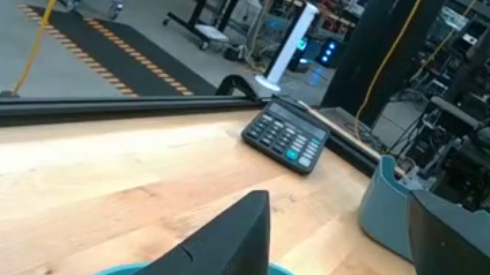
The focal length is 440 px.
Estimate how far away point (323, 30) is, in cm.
567.0
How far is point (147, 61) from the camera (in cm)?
345.6
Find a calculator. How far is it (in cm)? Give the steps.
Pixel: (289, 138)
Edge pixels: (257, 117), (320, 154)
Apparent size = √((320 − 257)² + (154 − 117)²) = 73 px
Actual size ≈ 11.6 cm
Distance = focal length × actual size / apparent size = 440 × 11.6 / 73 = 69.9 cm
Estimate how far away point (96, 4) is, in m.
3.908
